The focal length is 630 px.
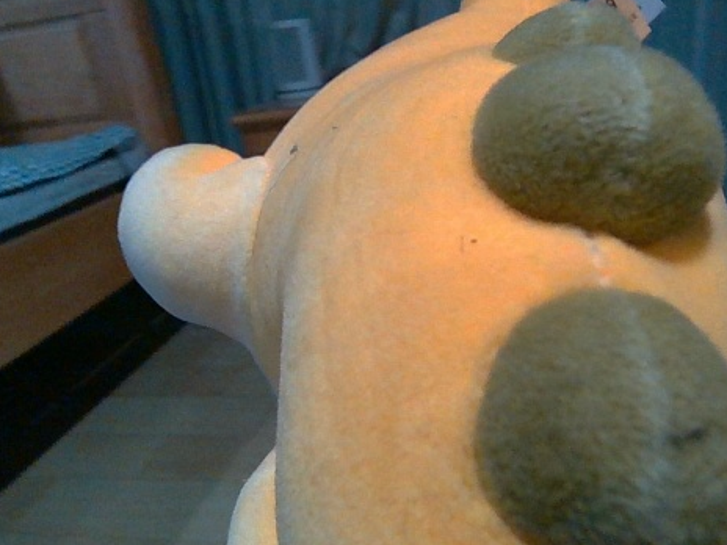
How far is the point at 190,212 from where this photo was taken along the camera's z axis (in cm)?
13.4

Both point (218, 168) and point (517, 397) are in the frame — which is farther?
point (218, 168)

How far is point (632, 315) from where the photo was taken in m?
0.049

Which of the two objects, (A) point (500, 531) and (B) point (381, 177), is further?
(B) point (381, 177)

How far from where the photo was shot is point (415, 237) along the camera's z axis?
0.065 meters

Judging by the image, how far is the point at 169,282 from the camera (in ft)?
0.450

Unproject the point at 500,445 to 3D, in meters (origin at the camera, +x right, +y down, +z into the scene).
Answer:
(0.011, 0.014, 0.049)

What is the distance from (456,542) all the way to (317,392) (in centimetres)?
2.2

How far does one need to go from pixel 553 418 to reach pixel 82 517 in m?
1.094

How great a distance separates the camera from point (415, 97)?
0.253 ft

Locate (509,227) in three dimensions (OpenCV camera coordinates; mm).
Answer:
(14, -4, 61)

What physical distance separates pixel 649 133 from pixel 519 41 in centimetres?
3.0

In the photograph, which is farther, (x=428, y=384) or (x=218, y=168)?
(x=218, y=168)

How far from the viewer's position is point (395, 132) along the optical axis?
75mm

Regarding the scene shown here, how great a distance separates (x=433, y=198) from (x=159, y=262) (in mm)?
87

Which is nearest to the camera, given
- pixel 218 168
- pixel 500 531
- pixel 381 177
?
pixel 500 531

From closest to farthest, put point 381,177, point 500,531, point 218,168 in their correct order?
point 500,531 < point 381,177 < point 218,168

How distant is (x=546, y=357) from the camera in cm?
4.9

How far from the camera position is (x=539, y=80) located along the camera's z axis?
6.1 centimetres

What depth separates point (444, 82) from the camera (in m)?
0.077

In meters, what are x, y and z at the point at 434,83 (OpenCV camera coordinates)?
(0.009, -0.023, 0.078)
